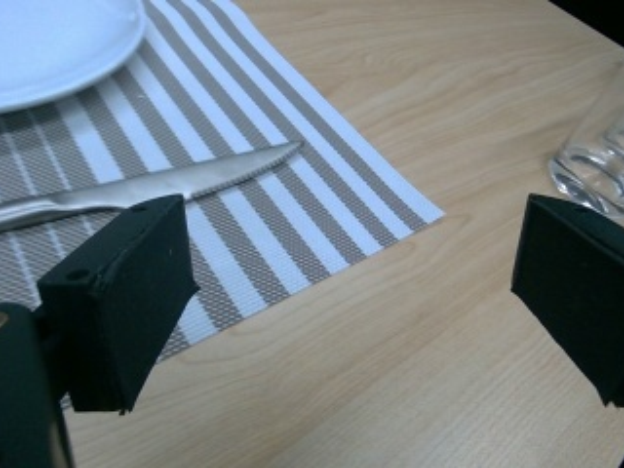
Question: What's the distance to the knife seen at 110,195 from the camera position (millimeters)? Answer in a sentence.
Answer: The camera is separated from the knife seen at 110,195 by 186 mm.

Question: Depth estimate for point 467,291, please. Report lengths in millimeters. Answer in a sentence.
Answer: From where the picture was taken, point 467,291 is about 208 mm away.

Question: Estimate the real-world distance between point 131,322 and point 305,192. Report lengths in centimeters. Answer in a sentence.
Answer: The straight-line distance between point 131,322 and point 305,192 is 15.4 cm.

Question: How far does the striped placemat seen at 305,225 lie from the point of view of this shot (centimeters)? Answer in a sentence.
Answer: The estimated depth of the striped placemat seen at 305,225 from the camera is 20.9 cm.

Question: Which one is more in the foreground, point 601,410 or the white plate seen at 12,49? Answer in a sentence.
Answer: Measured from the camera, the closer of point 601,410 and the white plate seen at 12,49 is point 601,410.

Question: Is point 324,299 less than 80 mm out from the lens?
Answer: no

